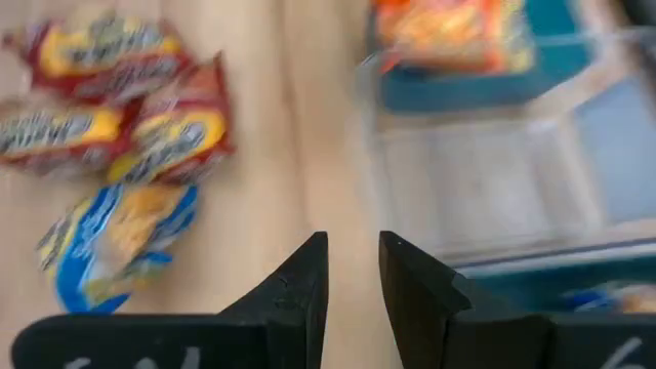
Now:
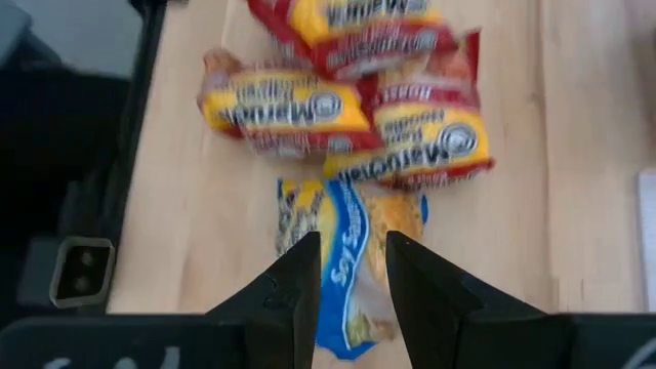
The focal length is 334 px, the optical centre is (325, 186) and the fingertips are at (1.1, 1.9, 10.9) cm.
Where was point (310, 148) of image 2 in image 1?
[78, 163]
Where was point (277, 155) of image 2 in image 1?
[63, 177]
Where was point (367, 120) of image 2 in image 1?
[118, 131]
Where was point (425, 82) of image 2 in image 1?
[174, 96]
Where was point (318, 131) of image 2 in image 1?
[73, 146]
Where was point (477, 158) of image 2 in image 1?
[207, 145]
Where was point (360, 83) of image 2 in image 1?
[127, 105]
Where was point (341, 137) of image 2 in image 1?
[96, 148]
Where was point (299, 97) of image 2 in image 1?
[58, 122]
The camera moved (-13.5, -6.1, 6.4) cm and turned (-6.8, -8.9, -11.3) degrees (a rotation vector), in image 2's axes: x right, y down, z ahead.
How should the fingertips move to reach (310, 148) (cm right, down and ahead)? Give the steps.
Match in image 1: (78, 163)
Lens distortion: small
Corrected for the turn = (78, 163) rotated by (6.8, 8.9, 11.3) degrees = (158, 87)
Disparity in x = 158 − 310 = -152 px
Pixels from centre = 158 − 325 = -167 px
Depth = (focal length × move right − pixels from centre × move ahead) / disparity = (334 × (-13.5) − (-167) × 6.4) / (-152) = (-4509 − (-1068.8)) / (-152) = -3440.2 / (-152) = 22.6 cm
Right of the camera = (x − centre x) × depth / focal length = (310 − 325) × 22.6 / 334 = -1.0 cm
Down from the camera = (y − centre y) × depth / focal length = (148 − 186) × 22.6 / 334 = -2.6 cm
From the fingertips = (right, down, depth) − fingertips = (-1.0, -2.6, 22.6) − (1.1, 1.9, 10.9) = (-2.1, -4.5, 11.7) cm
If I closed now, would that point be between the fingertips? no
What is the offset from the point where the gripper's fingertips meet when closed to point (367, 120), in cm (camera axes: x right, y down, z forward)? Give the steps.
Match in image 1: (118, 131)
Lens distortion: small
Corrected for the turn = (118, 131) rotated by (6.8, 8.9, 11.3) degrees = (196, 62)
Disparity in x = 196 − 367 = -171 px
Pixels from centre = 196 − 325 = -129 px
Depth = (focal length × move right − pixels from centre × move ahead) / disparity = (334 × (-13.5) − (-129) × 6.4) / (-171) = (-4509 − (-825.6)) / (-171) = -3683.4 / (-171) = 21.5 cm
Right of the camera = (x − centre x) × depth / focal length = (367 − 325) × 21.5 / 334 = 2.7 cm
Down from the camera = (y − centre y) × depth / focal length = (120 − 186) × 21.5 / 334 = -4.2 cm
From the fingertips = (right, down, depth) − fingertips = (2.7, -4.2, 21.5) − (1.1, 1.9, 10.9) = (1.6, -6.1, 10.6) cm
If I closed now, would that point be between the fingertips? no
